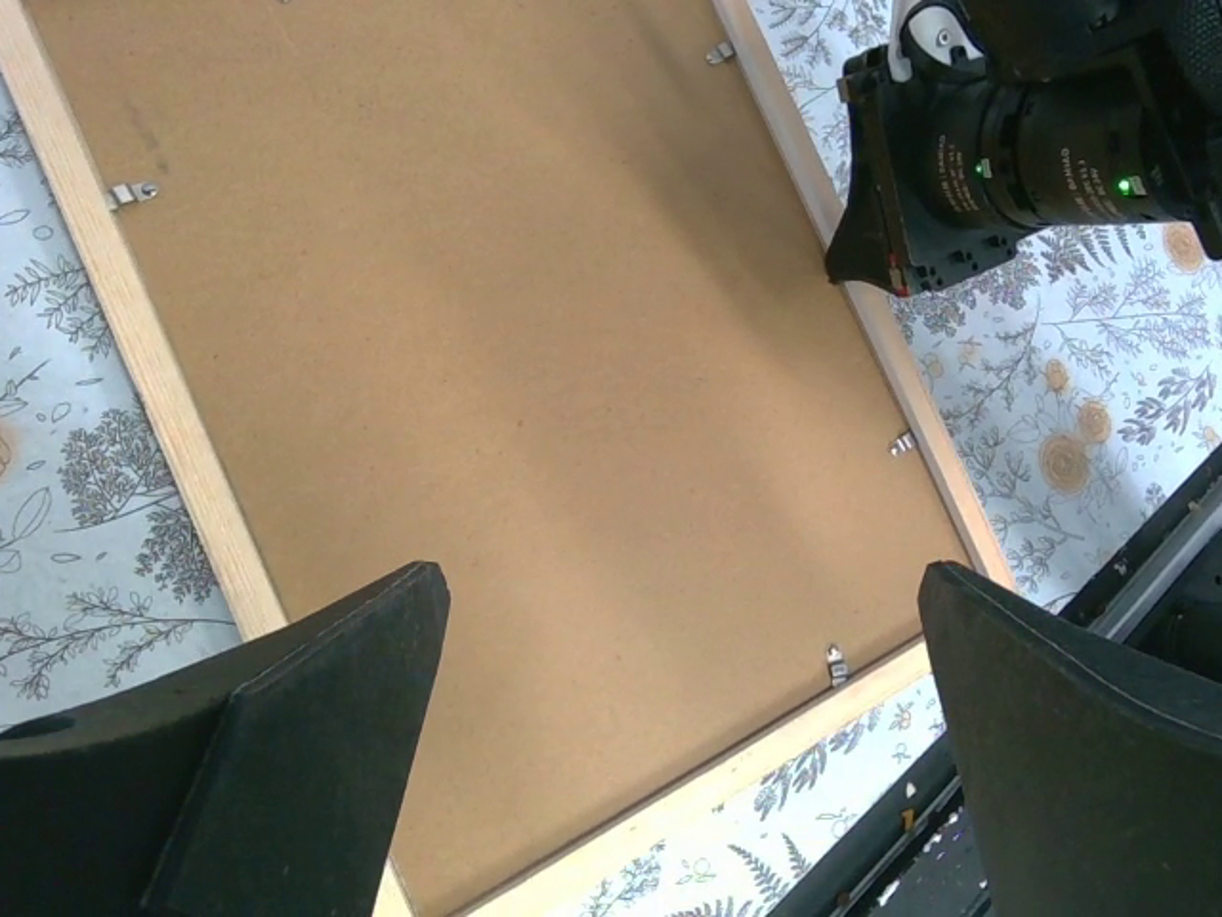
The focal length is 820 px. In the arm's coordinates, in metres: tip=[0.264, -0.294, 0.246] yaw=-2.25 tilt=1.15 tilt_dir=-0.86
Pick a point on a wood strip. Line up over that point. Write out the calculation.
Wood strip: at (96, 234)
Going straight down, the gripper lands at: (493, 629)
Error right in the image: about -0.171 m
Error up in the image: about 0.154 m
Image right, in the arm's axes = (cos(yaw), sin(yaw)) = (cos(-2.25), sin(-2.25)) = (-0.628, -0.778)
Image up, in the arm's axes = (-sin(yaw), cos(yaw)) = (0.778, -0.628)
Move = error right * image right + error up * image up = -0.171 * (-0.628, -0.778) + 0.154 * (0.778, -0.628) = (0.227, 0.036) m
New position = tip + move = (0.264, -0.294) + (0.227, 0.036) = (0.491, -0.258) m
Distance to move = sqrt(0.227^2 + 0.036^2) = 0.230 m
Already lined up (within 0.02 m)? 0.230 >= 0.02, so no
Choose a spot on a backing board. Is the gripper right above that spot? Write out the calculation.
Backing board: at (535, 373)
Going straight down, the gripper lands at: (493, 629)
Error right in the image: about 0.011 m
Error up in the image: about 0.120 m
Image right, in the arm's axes = (cos(yaw), sin(yaw)) = (cos(-2.25), sin(-2.25)) = (-0.628, -0.778)
Image up, in the arm's axes = (-sin(yaw), cos(yaw)) = (0.778, -0.628)
Move = error right * image right + error up * image up = 0.011 * (-0.628, -0.778) + 0.120 * (0.778, -0.628) = (0.086, -0.084) m
New position = tip + move = (0.264, -0.294) + (0.086, -0.084) = (0.350, -0.378) m
Distance to move = sqrt(0.086^2 + (-0.084)^2) = 0.120 m
Lined up (within 0.02 m)? 0.120 >= 0.02, so no
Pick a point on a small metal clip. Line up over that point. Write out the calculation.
Small metal clip: at (833, 654)
Going straight down, the gripper lands at: (493, 629)
Error right in the image: about 0.169 m
Error up in the image: about -0.007 m
Image right, in the arm's axes = (cos(yaw), sin(yaw)) = (cos(-2.25), sin(-2.25)) = (-0.628, -0.778)
Image up, in the arm's axes = (-sin(yaw), cos(yaw)) = (0.778, -0.628)
Move = error right * image right + error up * image up = 0.169 * (-0.628, -0.778) + (-0.007) * (0.778, -0.628) = (-0.112, -0.127) m
New position = tip + move = (0.264, -0.294) + (-0.112, -0.127) = (0.152, -0.421) m
Distance to move = sqrt((-0.112)^2 + (-0.127)^2) = 0.169 m
Already lined up (within 0.02 m)? 0.169 >= 0.02, so no
